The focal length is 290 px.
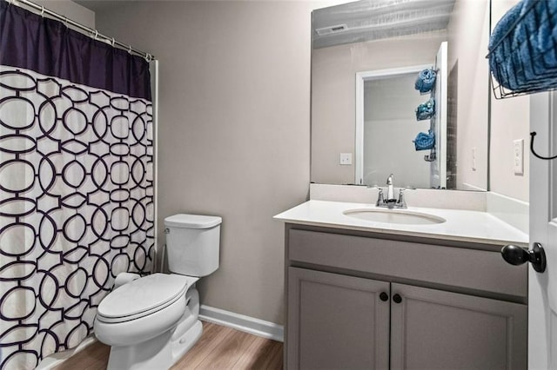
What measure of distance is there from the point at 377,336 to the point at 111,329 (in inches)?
46.2

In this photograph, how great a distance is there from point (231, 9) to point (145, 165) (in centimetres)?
123

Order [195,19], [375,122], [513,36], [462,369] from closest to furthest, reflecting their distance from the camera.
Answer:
1. [513,36]
2. [462,369]
3. [375,122]
4. [195,19]

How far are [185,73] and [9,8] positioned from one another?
3.08ft

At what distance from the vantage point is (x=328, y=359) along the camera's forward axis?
1232mm

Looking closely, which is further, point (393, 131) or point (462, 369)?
point (393, 131)

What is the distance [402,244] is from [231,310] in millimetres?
1383

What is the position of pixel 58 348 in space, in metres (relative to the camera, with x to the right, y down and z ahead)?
(-1.17, 0.88, 1.56)

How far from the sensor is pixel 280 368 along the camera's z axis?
1616 mm

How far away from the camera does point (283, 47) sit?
1.79m

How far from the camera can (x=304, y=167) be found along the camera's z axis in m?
1.78

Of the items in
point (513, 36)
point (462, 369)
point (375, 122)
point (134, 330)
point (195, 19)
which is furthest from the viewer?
point (195, 19)

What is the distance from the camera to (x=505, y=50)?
2.15ft

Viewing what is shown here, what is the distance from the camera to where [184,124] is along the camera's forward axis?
2.11m

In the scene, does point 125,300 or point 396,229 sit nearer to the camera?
point 396,229

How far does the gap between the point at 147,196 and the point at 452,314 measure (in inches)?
78.0

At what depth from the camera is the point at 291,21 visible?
175cm

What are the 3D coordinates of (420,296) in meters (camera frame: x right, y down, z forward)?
(0.52, 0.41, 1.06)

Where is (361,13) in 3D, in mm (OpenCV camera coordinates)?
(465, -962, 1634)

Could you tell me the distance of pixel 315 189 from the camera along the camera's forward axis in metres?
1.74

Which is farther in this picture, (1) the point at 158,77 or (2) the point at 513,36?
(1) the point at 158,77

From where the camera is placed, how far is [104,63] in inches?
71.9

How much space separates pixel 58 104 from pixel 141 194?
767mm
